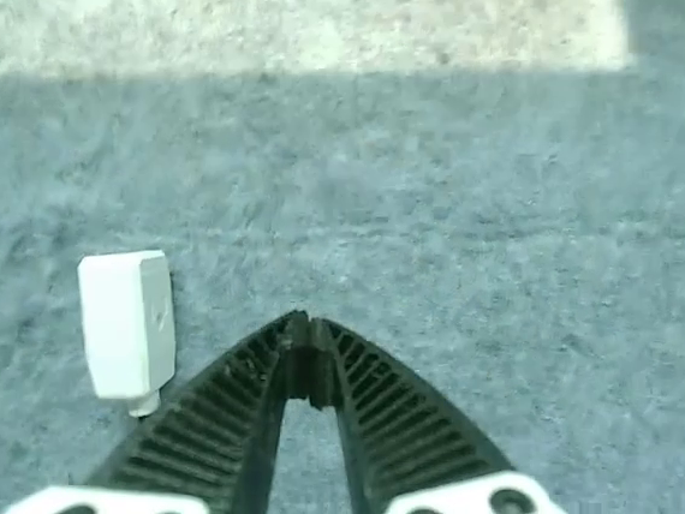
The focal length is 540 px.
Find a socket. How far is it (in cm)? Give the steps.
Pixel: (129, 322)
Opposite edges: (122, 253), (136, 416)
Size in the image = √((136 - 122)² + (416 - 253)²) = 164 px
True size ≈ 5.8 cm
Depth = focal length · true size / size in the image = 540 · 5.8 / 164 = 19.1 cm
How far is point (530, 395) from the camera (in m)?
0.20
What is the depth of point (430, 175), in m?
0.21
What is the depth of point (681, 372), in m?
0.20
